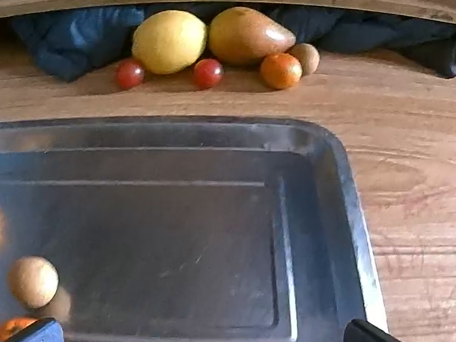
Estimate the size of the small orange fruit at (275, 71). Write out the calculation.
True span ≈ 3.4 cm
Opposite edges: (259, 71), (302, 71)
Span in the image = 302 - 259 = 43 px
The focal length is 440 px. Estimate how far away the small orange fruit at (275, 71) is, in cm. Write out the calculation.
Depth = focal length * true span / span in the image = 440 * 3.4 / 43 = 34.8 cm
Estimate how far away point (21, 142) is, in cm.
30.2
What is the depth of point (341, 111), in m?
0.321
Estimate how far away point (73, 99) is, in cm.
34.2
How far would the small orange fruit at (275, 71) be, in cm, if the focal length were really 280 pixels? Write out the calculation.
Depth = focal length * true span / span in the image = 280 * 3.4 / 43 = 22.1 cm
